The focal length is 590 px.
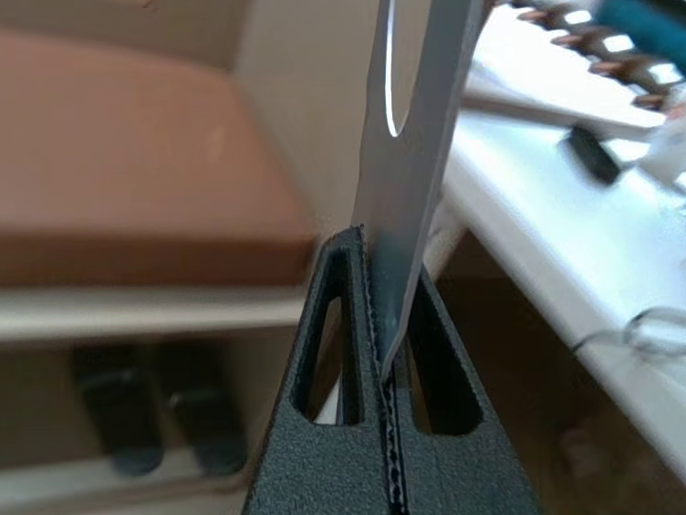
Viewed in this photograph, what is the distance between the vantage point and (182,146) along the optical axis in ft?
2.569

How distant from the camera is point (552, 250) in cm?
43.9

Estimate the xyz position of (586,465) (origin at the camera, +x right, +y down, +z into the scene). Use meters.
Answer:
(0.503, 0.433, 1.231)

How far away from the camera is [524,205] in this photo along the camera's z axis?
0.477 meters

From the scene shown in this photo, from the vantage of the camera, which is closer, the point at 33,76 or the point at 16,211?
the point at 16,211

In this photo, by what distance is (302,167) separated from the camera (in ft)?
2.477

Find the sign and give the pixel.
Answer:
(410, 123)

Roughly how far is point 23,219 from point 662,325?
0.563 metres

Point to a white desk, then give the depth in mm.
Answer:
(599, 251), 465 mm

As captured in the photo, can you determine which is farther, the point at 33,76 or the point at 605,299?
the point at 33,76

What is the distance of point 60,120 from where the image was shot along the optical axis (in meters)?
0.723

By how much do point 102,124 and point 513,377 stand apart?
1.155 metres

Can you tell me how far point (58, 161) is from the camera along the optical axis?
2.162ft

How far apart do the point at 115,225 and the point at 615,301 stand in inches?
18.78

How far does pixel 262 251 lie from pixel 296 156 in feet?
0.483

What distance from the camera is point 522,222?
0.460m

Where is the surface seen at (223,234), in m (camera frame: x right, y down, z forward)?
(-0.138, -0.026, 0.675)

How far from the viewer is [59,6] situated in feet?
2.718

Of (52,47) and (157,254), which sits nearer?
(157,254)
